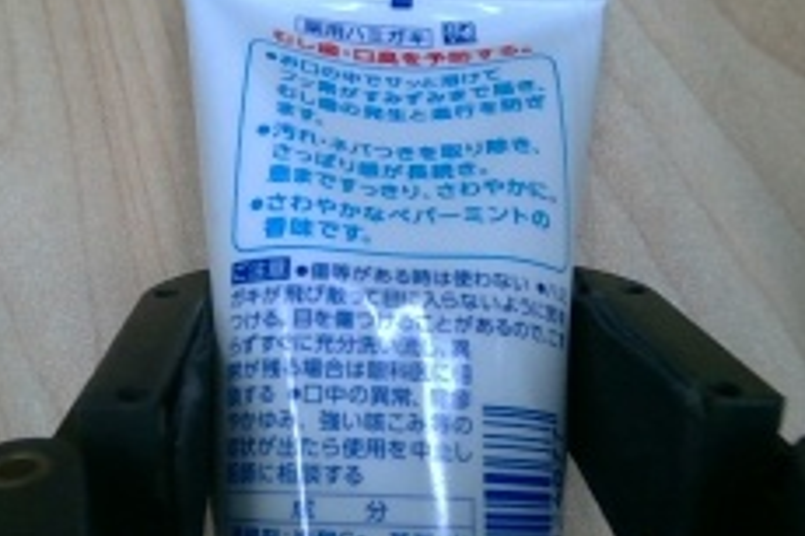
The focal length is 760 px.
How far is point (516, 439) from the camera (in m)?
0.078
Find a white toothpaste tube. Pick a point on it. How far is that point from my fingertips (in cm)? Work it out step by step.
Where the fingertips would meet: pixel (388, 317), depth ≈ 11.2 cm
White toothpaste tube: pixel (393, 64), depth ≈ 8.7 cm
Forward = object depth - fingertip depth = 8.7 - 11.2 = -2.5 cm
Right of the fingertips ≈ -0.1 cm
Down from the fingertips ≈ -3.0 cm
Straight-line distance = sqrt(forward^2 + right^2 + down^2) = sqrt((-2.5)^2 + (-0.1)^2 + (-3.0)^2) = 3.9 cm
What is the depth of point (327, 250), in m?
0.080
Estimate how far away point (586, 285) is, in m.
0.089
